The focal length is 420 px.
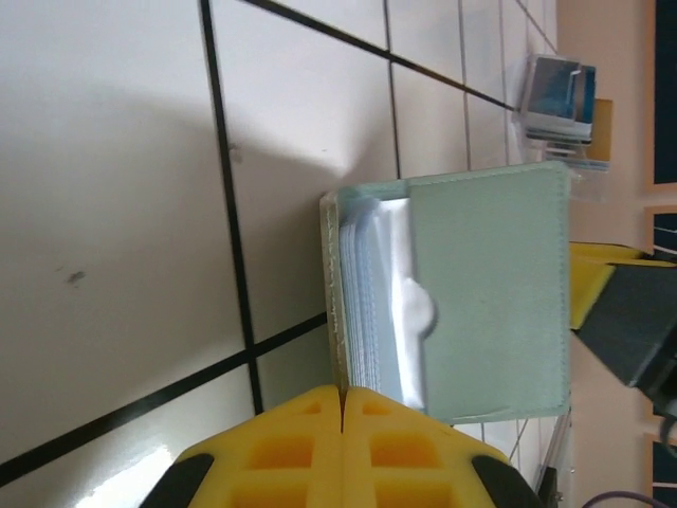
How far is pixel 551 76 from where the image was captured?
388 millimetres

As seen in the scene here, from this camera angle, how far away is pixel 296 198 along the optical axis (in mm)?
135

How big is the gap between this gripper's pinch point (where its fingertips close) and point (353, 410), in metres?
0.017

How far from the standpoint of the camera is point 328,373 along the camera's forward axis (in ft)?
0.490

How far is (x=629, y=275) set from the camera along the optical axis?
17.8cm

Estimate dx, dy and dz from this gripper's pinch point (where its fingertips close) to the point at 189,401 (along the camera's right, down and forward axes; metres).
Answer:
(-0.038, 0.002, 0.009)

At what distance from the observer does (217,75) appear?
0.109 meters

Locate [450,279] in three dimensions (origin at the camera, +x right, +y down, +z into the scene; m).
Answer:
(0.032, 0.007, 0.118)

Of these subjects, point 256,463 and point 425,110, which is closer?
point 256,463

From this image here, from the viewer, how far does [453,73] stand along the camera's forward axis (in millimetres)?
248

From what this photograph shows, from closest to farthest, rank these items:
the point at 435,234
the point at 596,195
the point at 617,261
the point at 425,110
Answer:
the point at 435,234, the point at 617,261, the point at 425,110, the point at 596,195

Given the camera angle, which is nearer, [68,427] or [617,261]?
[68,427]

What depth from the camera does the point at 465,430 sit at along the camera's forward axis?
268 millimetres

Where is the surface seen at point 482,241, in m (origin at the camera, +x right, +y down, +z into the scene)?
(0.042, -0.004, 0.120)

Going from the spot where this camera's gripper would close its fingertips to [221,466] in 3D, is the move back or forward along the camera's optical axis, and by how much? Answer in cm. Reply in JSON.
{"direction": "back", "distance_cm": 3.3}

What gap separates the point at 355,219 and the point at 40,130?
0.211 ft

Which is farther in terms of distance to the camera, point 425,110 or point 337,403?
point 425,110

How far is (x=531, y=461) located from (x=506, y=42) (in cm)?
41.1

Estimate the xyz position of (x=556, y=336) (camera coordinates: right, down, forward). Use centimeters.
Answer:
(7.4, 2.7, 13.9)

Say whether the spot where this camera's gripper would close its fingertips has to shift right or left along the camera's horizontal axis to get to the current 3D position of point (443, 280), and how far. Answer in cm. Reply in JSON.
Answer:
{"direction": "right", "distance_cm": 2.9}

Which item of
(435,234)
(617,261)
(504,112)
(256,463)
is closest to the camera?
(256,463)

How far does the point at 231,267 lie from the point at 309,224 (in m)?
0.035

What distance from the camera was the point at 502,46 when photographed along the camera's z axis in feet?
1.110

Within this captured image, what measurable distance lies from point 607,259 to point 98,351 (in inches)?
8.30

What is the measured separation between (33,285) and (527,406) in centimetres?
14.4

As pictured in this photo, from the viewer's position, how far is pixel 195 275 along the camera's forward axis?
0.341ft

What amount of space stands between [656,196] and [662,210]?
2.1 cm
